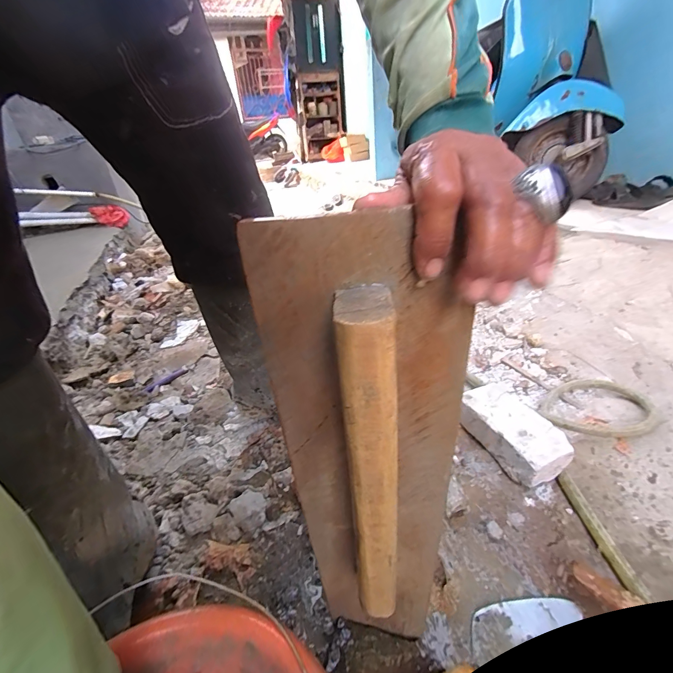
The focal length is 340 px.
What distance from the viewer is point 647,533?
1.747 feet

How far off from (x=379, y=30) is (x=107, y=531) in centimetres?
58.5

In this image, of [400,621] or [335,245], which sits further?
[400,621]

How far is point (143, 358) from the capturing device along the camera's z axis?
3.358 feet

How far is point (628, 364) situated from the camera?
33.89 inches

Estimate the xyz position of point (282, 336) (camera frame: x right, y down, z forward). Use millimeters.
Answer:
(-38, 0, 236)

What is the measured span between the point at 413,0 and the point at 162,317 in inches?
47.96

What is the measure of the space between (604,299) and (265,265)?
1232 millimetres

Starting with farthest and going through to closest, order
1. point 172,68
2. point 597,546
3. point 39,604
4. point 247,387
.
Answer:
point 247,387 > point 597,546 > point 172,68 > point 39,604

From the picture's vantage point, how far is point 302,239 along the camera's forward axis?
0.687 ft

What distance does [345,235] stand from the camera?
20.7 centimetres

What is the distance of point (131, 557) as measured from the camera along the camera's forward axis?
16.95 inches

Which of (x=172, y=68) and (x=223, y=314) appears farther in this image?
(x=223, y=314)

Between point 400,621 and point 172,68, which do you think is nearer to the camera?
point 172,68

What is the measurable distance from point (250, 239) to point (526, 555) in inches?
24.07

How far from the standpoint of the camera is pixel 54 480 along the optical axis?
0.336m

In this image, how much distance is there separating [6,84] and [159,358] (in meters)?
0.791

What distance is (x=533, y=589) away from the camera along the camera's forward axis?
0.484 m

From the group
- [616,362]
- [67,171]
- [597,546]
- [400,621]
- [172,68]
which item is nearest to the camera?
[172,68]

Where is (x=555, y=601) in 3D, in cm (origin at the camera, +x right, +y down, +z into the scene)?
(30.5, 36.7, 46.6)

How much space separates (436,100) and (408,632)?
571mm

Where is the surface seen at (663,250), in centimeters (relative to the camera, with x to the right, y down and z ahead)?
(109.4, -28.6, 112.3)

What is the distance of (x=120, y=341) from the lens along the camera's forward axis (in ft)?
3.605
